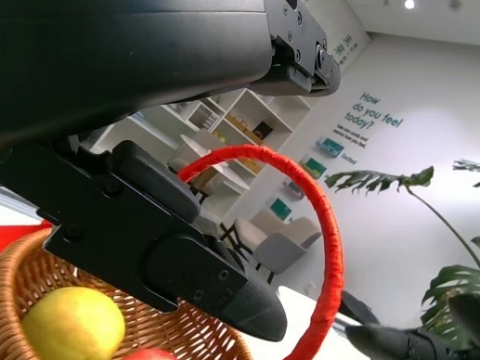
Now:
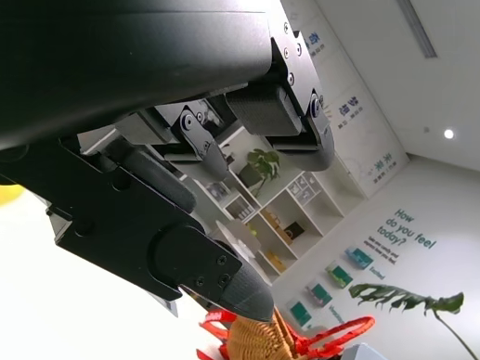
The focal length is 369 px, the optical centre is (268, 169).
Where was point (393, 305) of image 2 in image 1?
[368, 189]
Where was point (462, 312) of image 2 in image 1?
[433, 183]
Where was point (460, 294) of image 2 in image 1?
[431, 168]
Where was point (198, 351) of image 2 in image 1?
hidden
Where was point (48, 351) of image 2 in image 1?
out of view
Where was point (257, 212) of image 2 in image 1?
[222, 119]
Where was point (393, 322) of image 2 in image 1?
[368, 202]
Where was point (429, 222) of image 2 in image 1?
[395, 101]
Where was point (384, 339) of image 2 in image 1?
[362, 218]
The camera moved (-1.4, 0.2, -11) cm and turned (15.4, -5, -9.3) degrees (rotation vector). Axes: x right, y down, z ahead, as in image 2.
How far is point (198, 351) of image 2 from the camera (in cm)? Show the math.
In image 1: hidden, so can't triangulate
Depth by eye ≈ 53.5 cm
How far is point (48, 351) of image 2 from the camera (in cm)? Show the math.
In image 1: out of view, so can't triangulate
Depth by eye ≈ 29.7 cm
